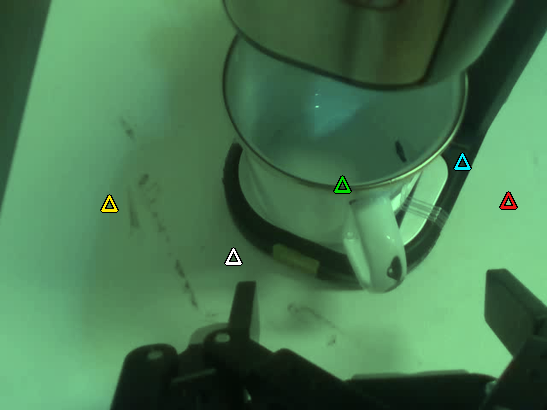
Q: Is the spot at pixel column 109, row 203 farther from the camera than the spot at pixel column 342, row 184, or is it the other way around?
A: The spot at pixel column 109, row 203, I'd say.
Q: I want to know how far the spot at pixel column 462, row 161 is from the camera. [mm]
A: 257 millimeters or so.
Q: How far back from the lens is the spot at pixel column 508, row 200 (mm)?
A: 272 millimeters or so.
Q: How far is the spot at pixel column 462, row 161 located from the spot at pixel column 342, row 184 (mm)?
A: 110 millimeters
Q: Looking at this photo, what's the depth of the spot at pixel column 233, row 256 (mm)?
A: Looks like 265 millimeters.
